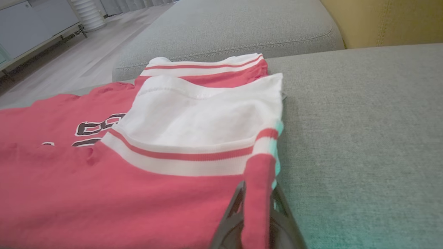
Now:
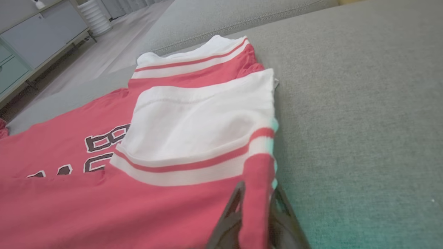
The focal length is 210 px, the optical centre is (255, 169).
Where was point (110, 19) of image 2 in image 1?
[105, 16]
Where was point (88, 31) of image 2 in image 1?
[79, 25]
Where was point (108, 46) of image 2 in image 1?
[97, 44]
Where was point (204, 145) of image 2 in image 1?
moved
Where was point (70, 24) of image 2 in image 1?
[60, 16]
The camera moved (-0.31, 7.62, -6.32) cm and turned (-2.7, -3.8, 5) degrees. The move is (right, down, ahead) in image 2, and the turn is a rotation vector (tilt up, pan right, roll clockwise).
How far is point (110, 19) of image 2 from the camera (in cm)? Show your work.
Match in image 1: (105, 16)
Lens distortion: too large to triangulate
Estimated depth ≈ 319.1 cm
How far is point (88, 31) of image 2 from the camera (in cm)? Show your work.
Match in image 1: (79, 25)
Lens distortion: too large to triangulate
Estimated depth ≈ 243.6 cm
